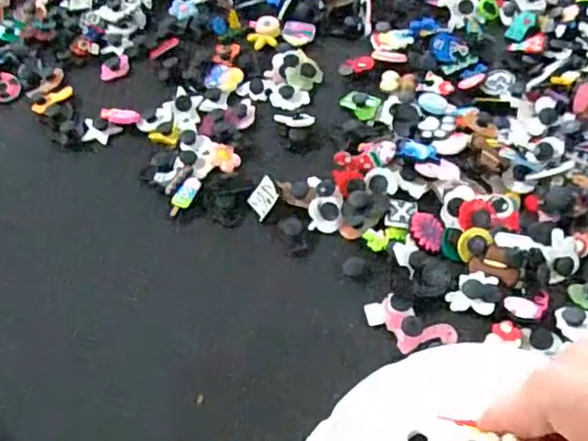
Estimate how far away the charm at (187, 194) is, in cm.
38.4
